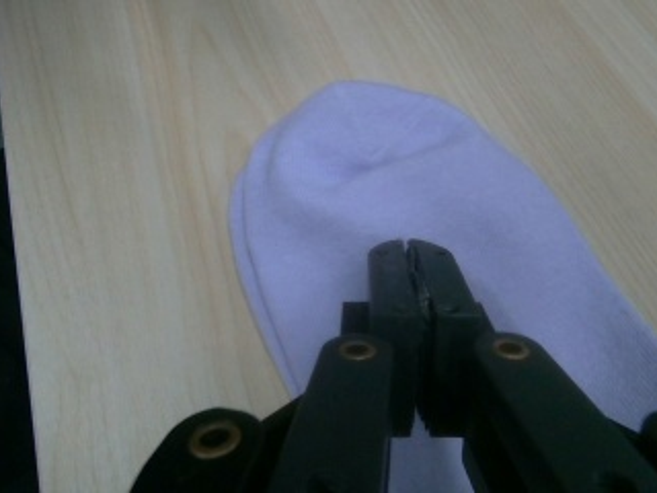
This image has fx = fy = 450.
Give me the difference in range between the lilac cotton ankle sock @ (x=393, y=175) and the spot at (x=421, y=321), the first being farther. (in m) Use a full sentence.
Answer: In this image, the lilac cotton ankle sock @ (x=393, y=175) is behind the spot at (x=421, y=321) by roughly 0.059 meters.
camera to the spot at (x=189, y=200) distance pls
(in m) Use a full sentence.
Answer: The depth of the spot at (x=189, y=200) is 0.131 meters.
hey which is further back, the spot at (x=218, y=27) or the spot at (x=655, y=150)
Use a full sentence.
Answer: From the camera's viewpoint, the farther of the spot at (x=218, y=27) and the spot at (x=655, y=150) is the spot at (x=218, y=27).
